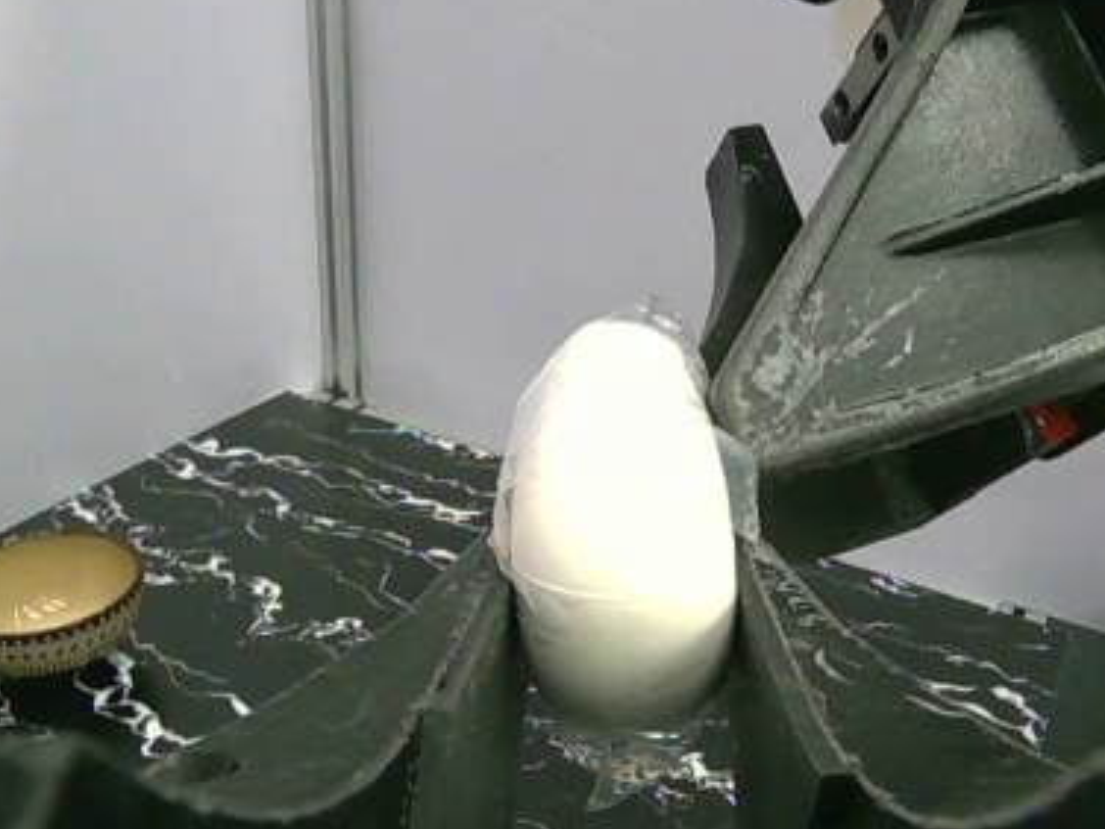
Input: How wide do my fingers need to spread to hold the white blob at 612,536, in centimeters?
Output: 2.6 cm.
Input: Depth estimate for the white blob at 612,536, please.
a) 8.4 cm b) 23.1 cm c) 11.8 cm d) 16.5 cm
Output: c
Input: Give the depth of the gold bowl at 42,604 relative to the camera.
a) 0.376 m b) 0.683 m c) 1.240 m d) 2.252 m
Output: b
